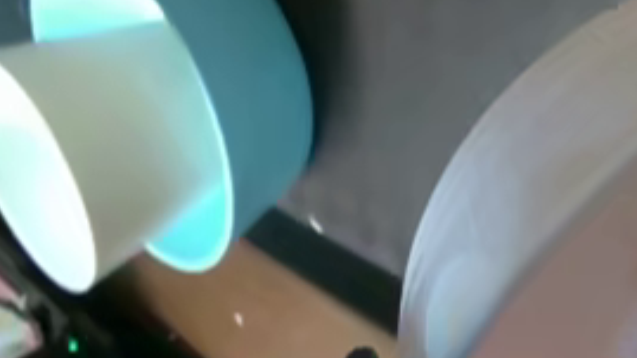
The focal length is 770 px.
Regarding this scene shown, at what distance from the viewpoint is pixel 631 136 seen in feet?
0.217

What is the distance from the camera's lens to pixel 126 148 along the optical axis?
214 mm

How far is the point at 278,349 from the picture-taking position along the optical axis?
369 millimetres

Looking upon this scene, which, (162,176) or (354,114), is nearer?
(162,176)

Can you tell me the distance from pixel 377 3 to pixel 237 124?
54 mm

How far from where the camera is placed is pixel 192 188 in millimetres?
228

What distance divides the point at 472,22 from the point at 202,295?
250 mm

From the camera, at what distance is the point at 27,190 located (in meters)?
0.247

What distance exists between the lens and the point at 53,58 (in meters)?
0.217

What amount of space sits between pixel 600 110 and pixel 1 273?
1.997 ft

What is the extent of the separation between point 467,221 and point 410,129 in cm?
14.8

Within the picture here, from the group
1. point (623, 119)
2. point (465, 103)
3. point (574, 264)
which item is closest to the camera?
point (623, 119)

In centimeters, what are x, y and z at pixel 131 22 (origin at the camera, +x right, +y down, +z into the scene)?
(-6.1, -5.2, 25.6)

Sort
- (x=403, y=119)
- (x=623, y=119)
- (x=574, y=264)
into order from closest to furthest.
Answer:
(x=623, y=119)
(x=574, y=264)
(x=403, y=119)

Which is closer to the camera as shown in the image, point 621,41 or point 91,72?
point 621,41

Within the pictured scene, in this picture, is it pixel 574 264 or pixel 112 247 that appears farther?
pixel 112 247

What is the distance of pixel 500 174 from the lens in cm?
8.8

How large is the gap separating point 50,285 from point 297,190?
0.975 feet

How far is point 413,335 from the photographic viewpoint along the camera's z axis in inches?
3.38

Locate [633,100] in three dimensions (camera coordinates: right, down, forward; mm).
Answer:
(31, -8, 72)

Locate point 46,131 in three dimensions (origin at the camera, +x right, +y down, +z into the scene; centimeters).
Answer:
(-7.1, -1.3, 20.9)

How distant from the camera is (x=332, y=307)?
31.2 centimetres

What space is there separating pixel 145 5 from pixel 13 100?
53 mm
